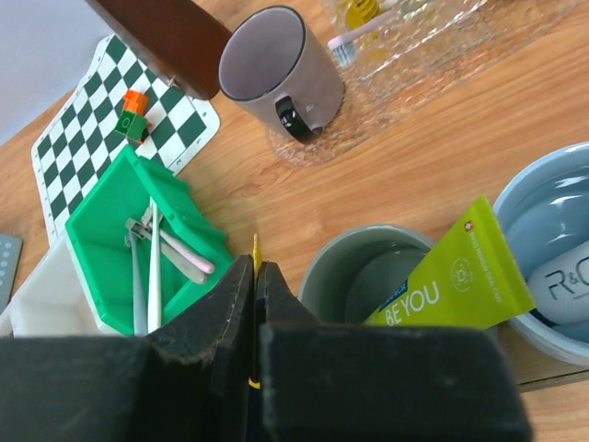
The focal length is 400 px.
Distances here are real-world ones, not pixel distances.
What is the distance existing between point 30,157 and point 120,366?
81.7 cm

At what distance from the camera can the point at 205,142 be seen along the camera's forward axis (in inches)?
18.19

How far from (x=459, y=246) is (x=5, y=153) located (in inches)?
34.79

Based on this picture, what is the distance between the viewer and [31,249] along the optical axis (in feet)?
1.992

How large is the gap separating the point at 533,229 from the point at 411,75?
0.187 meters

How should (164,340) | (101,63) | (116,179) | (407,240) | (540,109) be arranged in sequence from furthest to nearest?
(101,63) → (116,179) → (540,109) → (407,240) → (164,340)

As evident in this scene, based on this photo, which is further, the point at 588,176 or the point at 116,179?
the point at 116,179

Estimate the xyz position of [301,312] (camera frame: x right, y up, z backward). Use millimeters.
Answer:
(1, -21, -91)

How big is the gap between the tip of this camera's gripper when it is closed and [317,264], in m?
0.082

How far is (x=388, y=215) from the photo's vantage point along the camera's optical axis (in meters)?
0.331

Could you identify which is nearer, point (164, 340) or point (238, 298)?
point (164, 340)

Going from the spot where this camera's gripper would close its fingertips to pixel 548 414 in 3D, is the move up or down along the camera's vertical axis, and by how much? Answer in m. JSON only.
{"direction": "down", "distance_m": 0.100}

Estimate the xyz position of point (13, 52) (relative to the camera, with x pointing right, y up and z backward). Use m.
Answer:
(-0.460, 0.276, -0.614)

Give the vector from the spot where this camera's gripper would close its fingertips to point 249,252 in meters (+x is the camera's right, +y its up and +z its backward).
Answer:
(-0.031, -0.014, -0.242)

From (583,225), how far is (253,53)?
28.9 cm

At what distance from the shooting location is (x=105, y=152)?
565 millimetres

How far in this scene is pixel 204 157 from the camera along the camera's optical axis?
0.457 m

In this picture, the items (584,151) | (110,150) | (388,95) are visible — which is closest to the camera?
(584,151)

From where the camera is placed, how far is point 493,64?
12.58 inches

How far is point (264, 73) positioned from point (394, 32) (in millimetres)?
140

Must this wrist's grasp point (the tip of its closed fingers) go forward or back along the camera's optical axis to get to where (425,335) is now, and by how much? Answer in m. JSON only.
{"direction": "back", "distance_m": 0.113}

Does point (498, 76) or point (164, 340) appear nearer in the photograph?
point (164, 340)

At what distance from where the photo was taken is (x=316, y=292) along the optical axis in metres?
0.232

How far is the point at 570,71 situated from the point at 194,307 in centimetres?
32.3

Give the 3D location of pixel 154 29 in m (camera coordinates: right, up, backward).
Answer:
(-0.146, 0.198, -0.399)

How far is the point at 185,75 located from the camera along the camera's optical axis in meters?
0.444

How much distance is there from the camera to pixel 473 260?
157 mm
